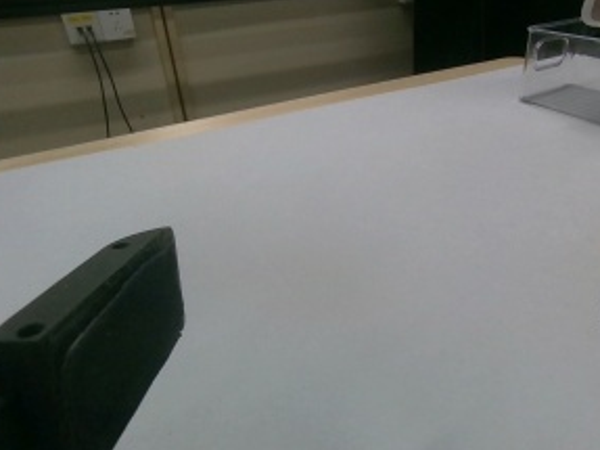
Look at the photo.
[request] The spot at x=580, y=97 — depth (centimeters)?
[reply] 39.2
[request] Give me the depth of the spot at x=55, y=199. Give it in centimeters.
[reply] 33.5
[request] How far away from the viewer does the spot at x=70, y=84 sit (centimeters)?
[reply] 131.0
